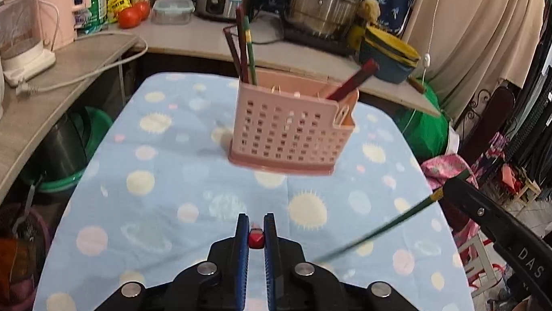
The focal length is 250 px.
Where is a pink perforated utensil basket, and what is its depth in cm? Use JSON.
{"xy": [287, 129], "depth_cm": 35.6}
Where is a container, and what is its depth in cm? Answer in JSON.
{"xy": [169, 11], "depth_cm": 71.0}
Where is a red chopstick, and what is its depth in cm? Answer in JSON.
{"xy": [368, 69], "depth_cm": 28.6}
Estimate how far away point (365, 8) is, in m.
0.811
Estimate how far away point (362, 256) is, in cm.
31.9
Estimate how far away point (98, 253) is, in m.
0.253
